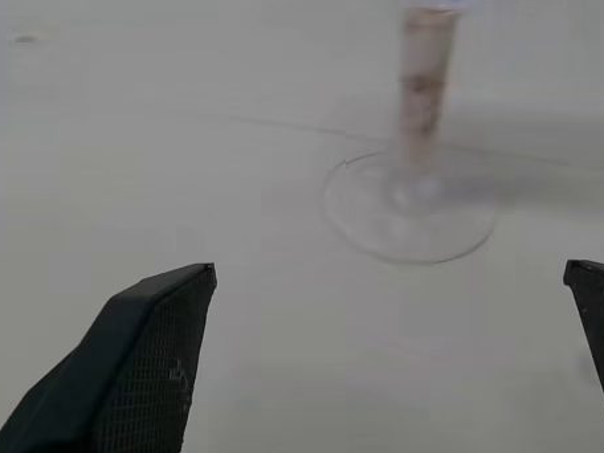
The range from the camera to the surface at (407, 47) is 172 millimeters.
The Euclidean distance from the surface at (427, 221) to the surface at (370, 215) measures 23 millimeters.
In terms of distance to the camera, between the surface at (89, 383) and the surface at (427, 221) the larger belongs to the surface at (427, 221).
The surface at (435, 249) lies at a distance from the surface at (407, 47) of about 76 millimeters.
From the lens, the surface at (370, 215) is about 213 millimeters away.
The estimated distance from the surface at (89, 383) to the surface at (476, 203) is 184 millimeters.
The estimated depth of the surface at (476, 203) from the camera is 215 millimeters.
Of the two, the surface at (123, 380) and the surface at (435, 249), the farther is the surface at (435, 249).
